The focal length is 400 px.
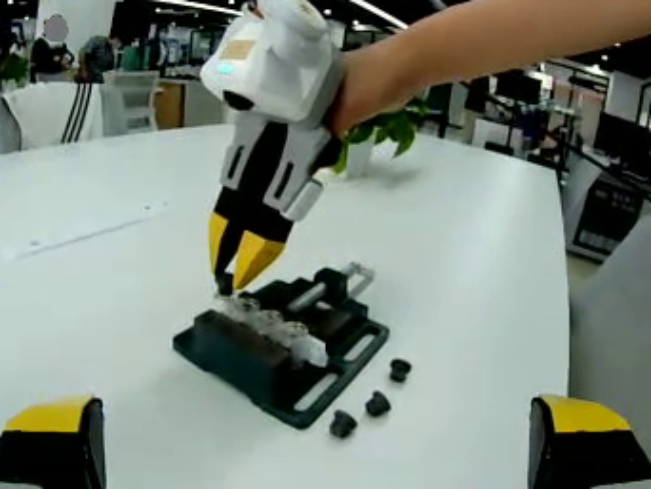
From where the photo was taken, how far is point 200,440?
0.234 m

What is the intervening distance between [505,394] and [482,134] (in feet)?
13.435

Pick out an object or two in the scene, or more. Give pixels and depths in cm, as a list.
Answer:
- vise (292,352): 27.6 cm

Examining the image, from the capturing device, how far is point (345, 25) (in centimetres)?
479.2

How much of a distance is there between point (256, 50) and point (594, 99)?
5868 millimetres

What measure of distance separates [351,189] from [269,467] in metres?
0.673

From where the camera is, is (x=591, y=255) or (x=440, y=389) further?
(x=591, y=255)

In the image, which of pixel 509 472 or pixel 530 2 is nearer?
pixel 530 2

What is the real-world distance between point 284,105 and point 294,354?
16.9 centimetres

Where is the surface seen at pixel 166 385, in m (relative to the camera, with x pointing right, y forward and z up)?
(-0.119, 0.274, -0.108)

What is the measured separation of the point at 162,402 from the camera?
10.12 inches

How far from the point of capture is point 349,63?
0.262m

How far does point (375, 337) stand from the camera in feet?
1.192

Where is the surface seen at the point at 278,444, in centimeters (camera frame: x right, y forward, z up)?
(-3.0, 24.4, -13.4)

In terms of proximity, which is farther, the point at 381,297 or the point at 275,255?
the point at 381,297

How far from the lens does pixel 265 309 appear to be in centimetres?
31.7

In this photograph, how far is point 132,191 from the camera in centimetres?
65.5

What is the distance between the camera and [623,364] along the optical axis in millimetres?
296
